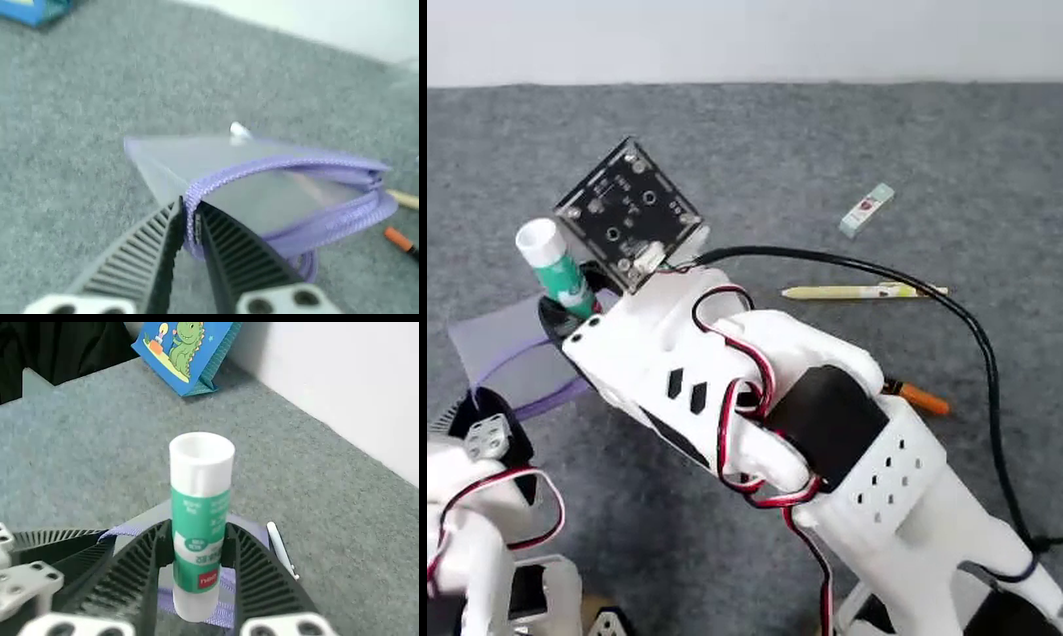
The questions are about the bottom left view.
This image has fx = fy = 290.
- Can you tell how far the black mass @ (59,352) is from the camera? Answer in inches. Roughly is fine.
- 27 inches
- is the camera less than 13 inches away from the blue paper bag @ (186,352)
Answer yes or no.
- No
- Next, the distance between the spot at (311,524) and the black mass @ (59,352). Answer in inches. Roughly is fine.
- 26 inches
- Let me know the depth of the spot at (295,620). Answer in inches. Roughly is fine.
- 3 inches
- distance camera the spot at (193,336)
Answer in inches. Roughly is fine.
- 20 inches
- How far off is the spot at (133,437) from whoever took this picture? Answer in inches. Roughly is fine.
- 18 inches
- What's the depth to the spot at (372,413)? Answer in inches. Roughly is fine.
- 17 inches
